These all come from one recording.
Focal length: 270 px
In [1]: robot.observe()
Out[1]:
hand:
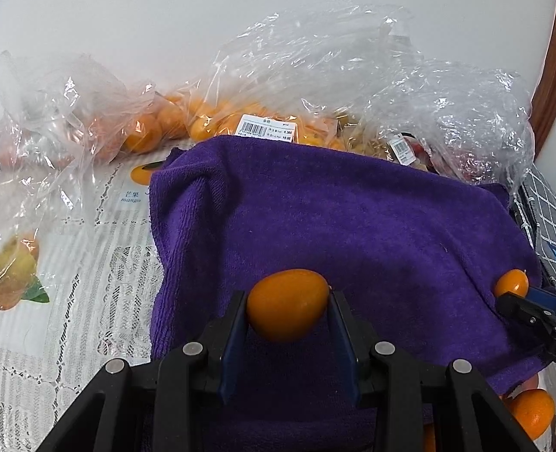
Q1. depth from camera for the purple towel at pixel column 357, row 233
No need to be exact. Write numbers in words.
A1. twenty centimetres

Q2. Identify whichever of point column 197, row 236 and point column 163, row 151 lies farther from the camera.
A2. point column 163, row 151

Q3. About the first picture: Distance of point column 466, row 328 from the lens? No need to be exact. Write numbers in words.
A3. fifteen centimetres

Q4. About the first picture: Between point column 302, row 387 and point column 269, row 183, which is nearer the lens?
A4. point column 302, row 387

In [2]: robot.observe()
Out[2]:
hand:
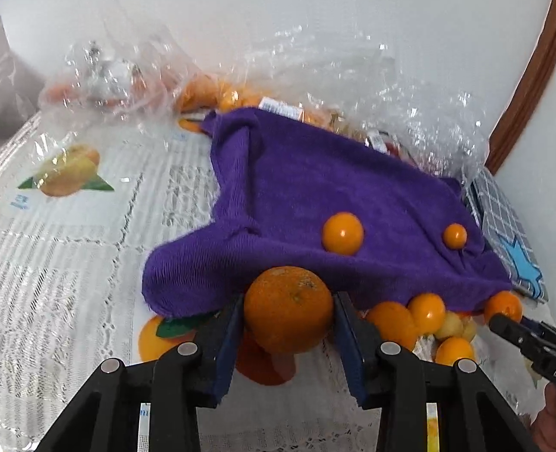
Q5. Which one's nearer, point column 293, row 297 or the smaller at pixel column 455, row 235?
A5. point column 293, row 297

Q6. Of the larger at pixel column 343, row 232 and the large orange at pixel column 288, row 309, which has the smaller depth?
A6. the large orange

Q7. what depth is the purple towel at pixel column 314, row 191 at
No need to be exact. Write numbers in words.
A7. twenty-six centimetres

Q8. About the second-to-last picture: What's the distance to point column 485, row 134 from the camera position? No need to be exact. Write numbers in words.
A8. twenty-six centimetres

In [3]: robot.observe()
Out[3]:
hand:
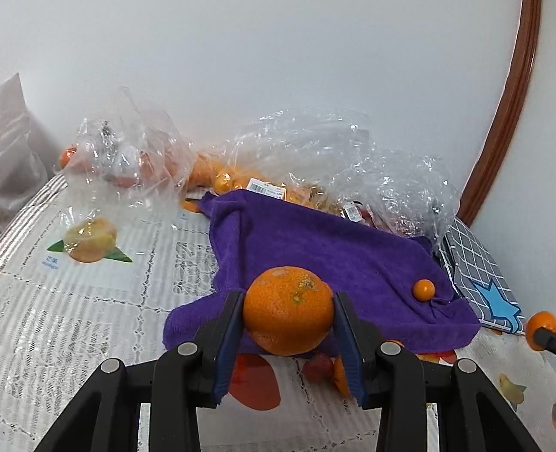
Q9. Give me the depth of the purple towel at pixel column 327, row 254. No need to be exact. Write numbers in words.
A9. thirty-five centimetres

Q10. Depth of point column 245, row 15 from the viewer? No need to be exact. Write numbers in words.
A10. thirty-four centimetres

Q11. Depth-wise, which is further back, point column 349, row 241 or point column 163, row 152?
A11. point column 349, row 241

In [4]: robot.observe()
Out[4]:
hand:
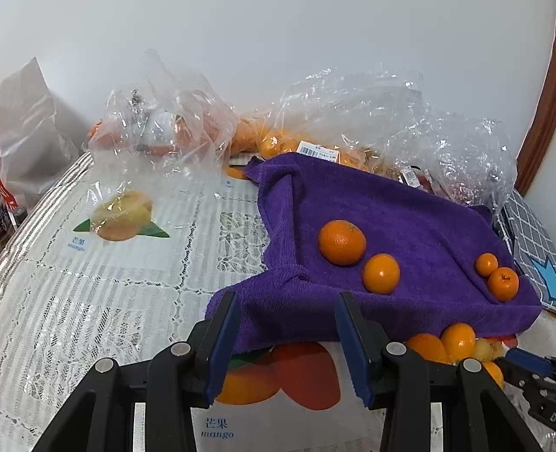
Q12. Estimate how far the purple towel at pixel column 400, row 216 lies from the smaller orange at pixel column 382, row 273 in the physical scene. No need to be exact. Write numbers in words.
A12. sixteen centimetres

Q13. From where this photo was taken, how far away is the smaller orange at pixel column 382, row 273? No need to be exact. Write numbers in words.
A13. nineteen centimetres

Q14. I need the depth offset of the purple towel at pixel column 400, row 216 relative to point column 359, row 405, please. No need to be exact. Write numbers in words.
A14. nineteen centimetres

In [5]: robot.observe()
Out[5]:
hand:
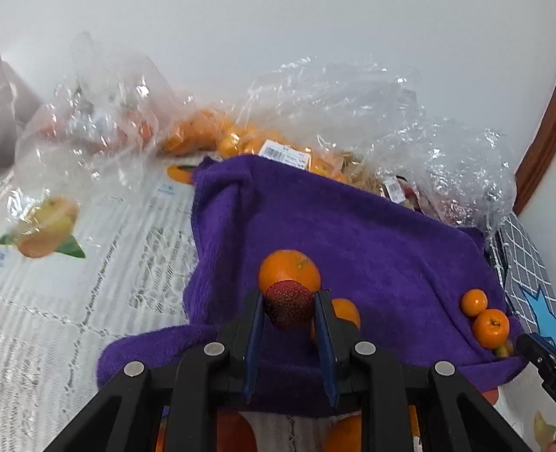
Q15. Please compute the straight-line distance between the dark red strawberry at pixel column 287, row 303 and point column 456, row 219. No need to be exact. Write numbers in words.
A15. thirty-six centimetres

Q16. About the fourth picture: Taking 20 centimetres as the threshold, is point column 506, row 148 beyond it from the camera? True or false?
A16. true

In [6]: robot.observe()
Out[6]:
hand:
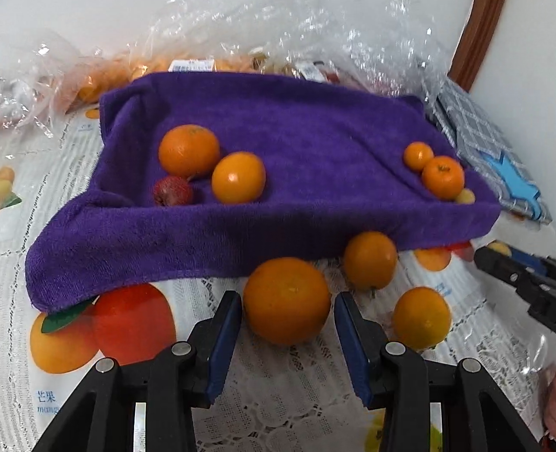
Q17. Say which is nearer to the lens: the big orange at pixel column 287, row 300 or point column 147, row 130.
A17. the big orange at pixel column 287, row 300

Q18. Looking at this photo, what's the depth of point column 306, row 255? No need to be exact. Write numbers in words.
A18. fifteen centimetres

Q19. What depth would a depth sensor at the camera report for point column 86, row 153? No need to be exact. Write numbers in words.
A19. eighteen centimetres

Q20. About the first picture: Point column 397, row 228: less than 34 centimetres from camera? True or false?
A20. true

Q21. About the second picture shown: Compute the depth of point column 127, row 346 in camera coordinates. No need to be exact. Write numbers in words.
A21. ten centimetres

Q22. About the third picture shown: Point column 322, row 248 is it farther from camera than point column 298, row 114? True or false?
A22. false

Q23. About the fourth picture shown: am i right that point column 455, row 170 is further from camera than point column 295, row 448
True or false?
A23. true

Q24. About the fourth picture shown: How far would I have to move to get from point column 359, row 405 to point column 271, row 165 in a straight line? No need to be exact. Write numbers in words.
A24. twenty-one centimetres

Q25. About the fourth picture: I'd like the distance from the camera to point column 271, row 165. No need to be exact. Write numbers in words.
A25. twenty-five centimetres

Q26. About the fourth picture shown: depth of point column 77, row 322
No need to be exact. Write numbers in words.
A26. twelve centimetres

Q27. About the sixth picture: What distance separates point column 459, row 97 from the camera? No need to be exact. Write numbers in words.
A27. thirty-seven centimetres

